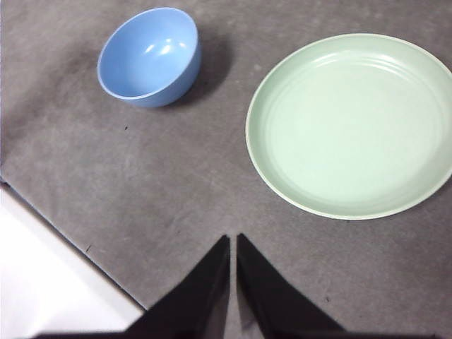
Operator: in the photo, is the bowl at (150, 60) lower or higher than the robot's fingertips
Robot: The bowl at (150, 60) is higher in the photo.
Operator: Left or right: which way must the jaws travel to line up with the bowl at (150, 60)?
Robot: I'm going with left.
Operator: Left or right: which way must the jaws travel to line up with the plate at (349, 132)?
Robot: I'm going with right.
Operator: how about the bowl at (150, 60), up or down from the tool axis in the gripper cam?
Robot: Should be up.
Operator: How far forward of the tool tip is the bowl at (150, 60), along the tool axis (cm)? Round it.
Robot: The bowl at (150, 60): 36 cm.
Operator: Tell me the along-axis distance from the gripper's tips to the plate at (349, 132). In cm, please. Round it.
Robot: About 21 cm.
